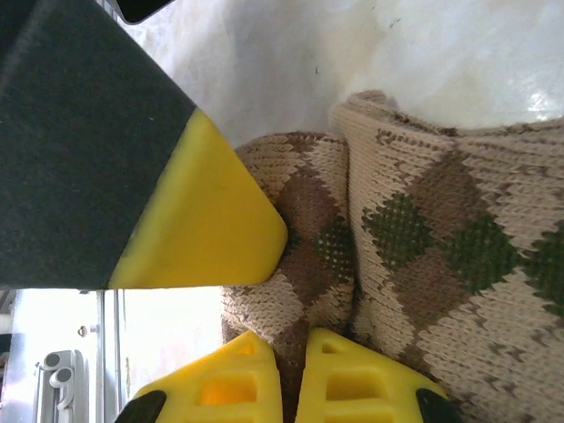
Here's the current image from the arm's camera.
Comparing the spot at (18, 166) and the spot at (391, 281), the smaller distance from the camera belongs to the spot at (18, 166).
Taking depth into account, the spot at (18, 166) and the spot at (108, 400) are 24 centimetres apart.
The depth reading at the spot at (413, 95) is 10 centimetres.
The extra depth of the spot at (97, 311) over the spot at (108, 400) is 4 centimetres.
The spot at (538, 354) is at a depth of 6 centimetres.
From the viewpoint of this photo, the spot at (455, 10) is 9 centimetres away.
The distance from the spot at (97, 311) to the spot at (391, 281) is 27 centimetres.
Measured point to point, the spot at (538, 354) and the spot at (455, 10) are 8 centimetres apart.
